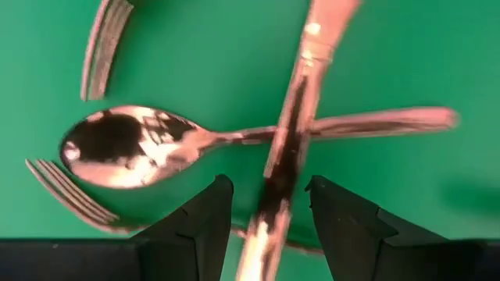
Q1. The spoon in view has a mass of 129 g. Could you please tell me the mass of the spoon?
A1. The spoon has a mass of 129 g.

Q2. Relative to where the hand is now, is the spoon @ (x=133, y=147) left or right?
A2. left

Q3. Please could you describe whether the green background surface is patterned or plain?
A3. The green surface looks plain, with no clear pattern on it.

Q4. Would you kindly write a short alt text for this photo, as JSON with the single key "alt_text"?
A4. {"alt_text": "Shiny metal cutlery lying on a green surface, with dark gripper fingers at the bottom edge."}

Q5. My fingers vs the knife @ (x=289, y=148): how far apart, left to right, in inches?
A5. right: 0.2 inches

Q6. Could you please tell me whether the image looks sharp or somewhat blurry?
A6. The image looks somewhat blurry, with soft edges and little fine detail.

